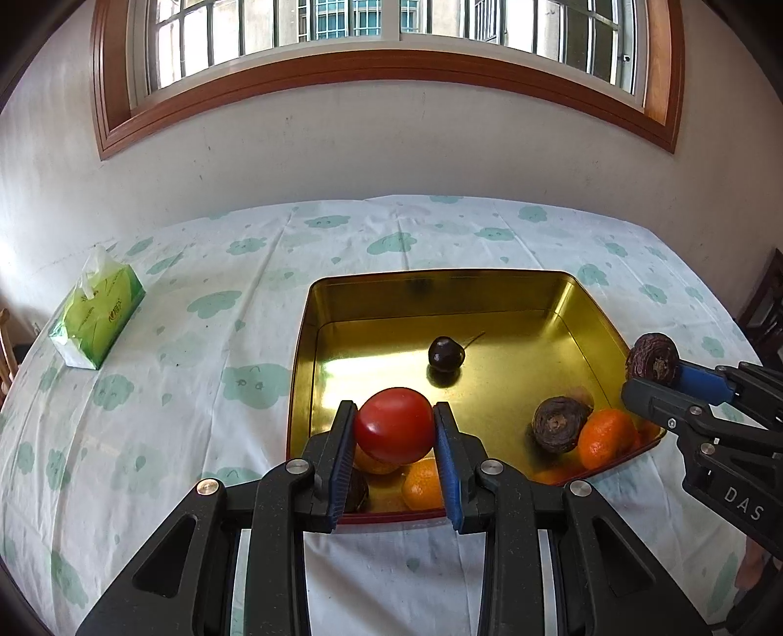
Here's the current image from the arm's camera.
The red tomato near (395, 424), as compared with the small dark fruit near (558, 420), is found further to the left in the image.
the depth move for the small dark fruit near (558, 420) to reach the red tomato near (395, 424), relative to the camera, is closer
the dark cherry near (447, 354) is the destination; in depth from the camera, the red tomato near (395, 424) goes farther
